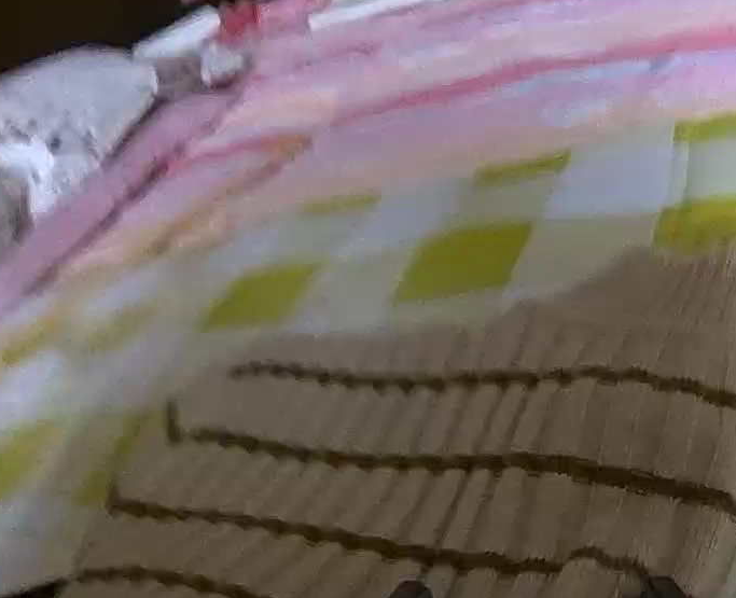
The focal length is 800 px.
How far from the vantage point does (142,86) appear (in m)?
0.784

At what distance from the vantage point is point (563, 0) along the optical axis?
0.698 m

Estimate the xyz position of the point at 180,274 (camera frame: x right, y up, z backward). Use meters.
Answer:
(-0.118, 0.017, -0.496)

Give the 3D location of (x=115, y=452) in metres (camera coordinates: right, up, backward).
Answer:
(-0.113, -0.063, -0.338)

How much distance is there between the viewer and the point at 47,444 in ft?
1.230

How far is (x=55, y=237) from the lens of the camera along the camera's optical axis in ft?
2.193

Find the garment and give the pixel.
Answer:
(472,437)

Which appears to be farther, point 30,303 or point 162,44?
point 162,44

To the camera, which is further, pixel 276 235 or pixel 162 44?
pixel 162 44

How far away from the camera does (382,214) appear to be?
0.437 meters

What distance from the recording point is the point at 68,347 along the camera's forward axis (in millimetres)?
472

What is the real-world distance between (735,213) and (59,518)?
305 mm

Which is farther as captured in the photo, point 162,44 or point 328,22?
point 162,44

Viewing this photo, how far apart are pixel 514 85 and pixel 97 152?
40.1 centimetres

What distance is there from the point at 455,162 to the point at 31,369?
28.7 cm

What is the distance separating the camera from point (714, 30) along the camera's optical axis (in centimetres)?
50.1

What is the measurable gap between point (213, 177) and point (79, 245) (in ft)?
0.432

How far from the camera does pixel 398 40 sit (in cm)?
79.4
